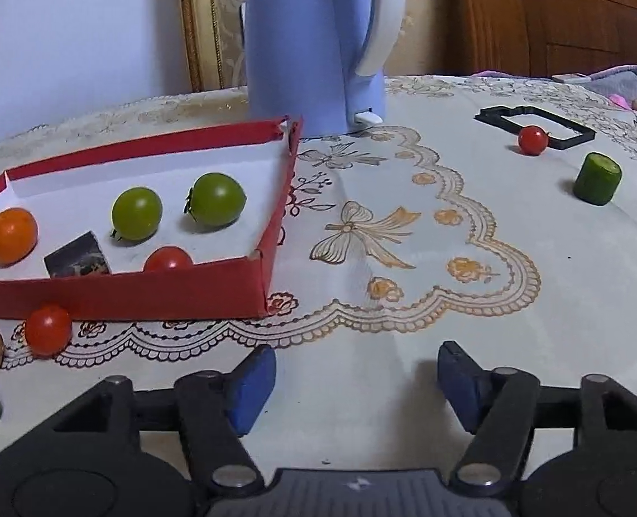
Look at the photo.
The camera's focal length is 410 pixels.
### Could you estimate how far point (335, 353) is from the camera? Answer in centimeters.
17 centimetres

### Could you estimate how far the dark block at (78, 257) is from the camera? Answer in centimeters.
19 centimetres

### Could you estimate how far point (290, 63) is from the camera? Answer in centimeters.
35 centimetres

### Could you estimate how far point (509, 251) is from the camera? Answer in centimeters.
22 centimetres

### Could you estimate how far point (505, 57) is from the camera? Answer in centimeters.
86 centimetres

### Could you estimate how far point (352, 166) is from the camera? Answer in centimeters.
32 centimetres

